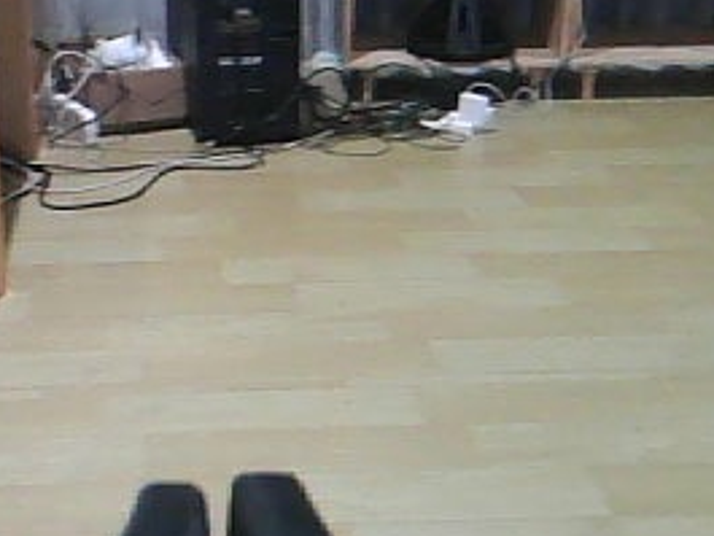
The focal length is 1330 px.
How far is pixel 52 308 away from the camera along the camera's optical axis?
7.645 ft

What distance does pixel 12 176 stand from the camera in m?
2.944

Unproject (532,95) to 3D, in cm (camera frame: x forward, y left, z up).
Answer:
(365.4, -46.5, 46.3)

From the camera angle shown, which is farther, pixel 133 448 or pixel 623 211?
pixel 623 211

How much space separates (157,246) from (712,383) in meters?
1.065

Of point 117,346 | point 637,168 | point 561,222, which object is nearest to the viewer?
point 117,346

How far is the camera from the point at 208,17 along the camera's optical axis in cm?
307.0

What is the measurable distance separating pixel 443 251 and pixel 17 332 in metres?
0.859

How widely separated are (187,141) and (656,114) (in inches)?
42.79

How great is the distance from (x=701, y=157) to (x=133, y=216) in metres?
1.167

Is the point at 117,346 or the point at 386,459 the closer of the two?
the point at 386,459

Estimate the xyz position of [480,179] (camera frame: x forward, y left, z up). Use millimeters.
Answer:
(3050, -275, 200)

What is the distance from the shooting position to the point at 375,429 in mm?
1995

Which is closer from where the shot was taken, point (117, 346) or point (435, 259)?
point (117, 346)

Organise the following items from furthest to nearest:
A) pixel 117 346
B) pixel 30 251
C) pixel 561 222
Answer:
1. pixel 561 222
2. pixel 30 251
3. pixel 117 346

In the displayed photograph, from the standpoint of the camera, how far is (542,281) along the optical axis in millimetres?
2534

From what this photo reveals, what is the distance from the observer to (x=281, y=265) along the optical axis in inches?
100.60

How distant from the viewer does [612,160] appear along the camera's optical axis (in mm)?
3202

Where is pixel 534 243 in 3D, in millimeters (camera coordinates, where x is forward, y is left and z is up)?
(2708, -349, 48)

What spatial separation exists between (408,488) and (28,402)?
0.603 metres

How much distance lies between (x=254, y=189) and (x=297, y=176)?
0.131m

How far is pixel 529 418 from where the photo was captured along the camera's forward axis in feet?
6.741

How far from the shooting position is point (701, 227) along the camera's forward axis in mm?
2821
